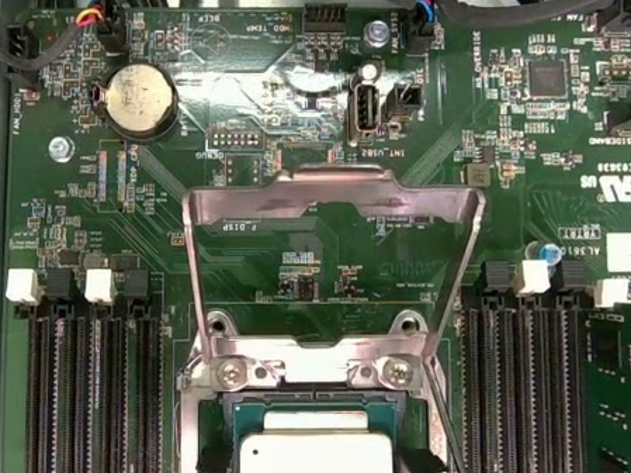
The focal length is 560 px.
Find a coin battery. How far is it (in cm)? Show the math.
Location: (138, 100)
Edges: (120, 68), (155, 138)
Apparent size = sqrt((155 - 120)**2 + (138 - 68)**2) = 78 px
Real size ~ 2.3 cm
Depth = focal length * real size / apparent size = 560 * 2.3 / 78 = 16.5 cm
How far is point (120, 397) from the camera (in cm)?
15.7
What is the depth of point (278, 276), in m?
0.16
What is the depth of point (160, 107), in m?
0.16
